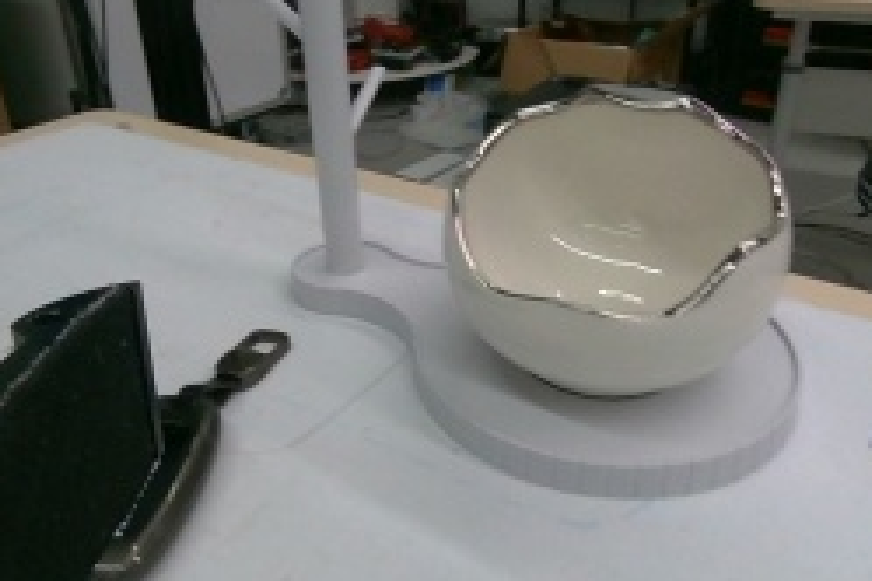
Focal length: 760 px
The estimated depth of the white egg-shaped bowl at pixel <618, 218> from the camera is 35.0 centimeters.
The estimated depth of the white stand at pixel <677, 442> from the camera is 28.2 centimeters.
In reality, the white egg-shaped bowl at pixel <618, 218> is 12.2 centimeters wide.
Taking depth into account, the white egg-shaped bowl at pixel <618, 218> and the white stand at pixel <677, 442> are 11.2 centimeters apart.
